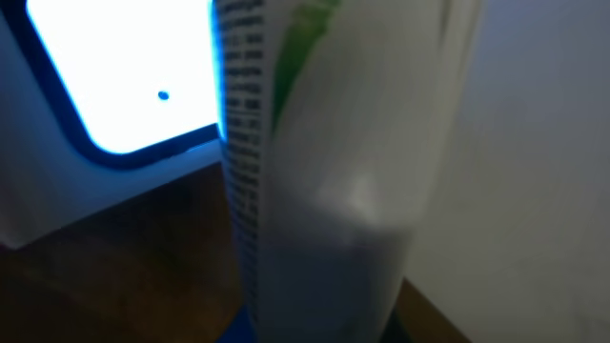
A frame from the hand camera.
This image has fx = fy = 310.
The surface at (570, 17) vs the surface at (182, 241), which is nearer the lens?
surface at (570, 17)
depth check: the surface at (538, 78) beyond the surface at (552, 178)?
No.
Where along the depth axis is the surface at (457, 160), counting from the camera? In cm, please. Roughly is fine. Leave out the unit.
21
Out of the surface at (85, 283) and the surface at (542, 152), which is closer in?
surface at (85, 283)
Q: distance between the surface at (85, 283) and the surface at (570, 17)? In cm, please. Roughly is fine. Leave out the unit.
25
